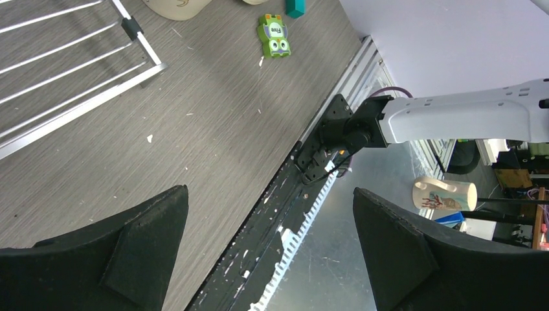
Moving the owl block at (271, 28) toward the cream mug at (437, 194): is that a move to the left or to the right in this view?
Answer: right
The owl block at (271, 28) is where the cream mug at (437, 194) needs to go. Does it have to move closer to the camera or farther from the camera?
Answer: closer
If the robot picked up the owl block at (271, 28) and carried it over to the cream mug at (437, 194), would it move up or down in the image?
Answer: down
